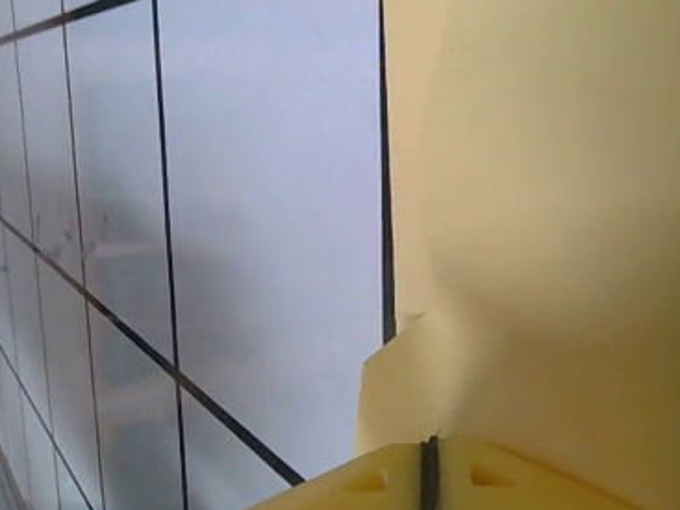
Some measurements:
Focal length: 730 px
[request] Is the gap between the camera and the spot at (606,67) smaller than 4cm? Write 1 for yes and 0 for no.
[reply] 0
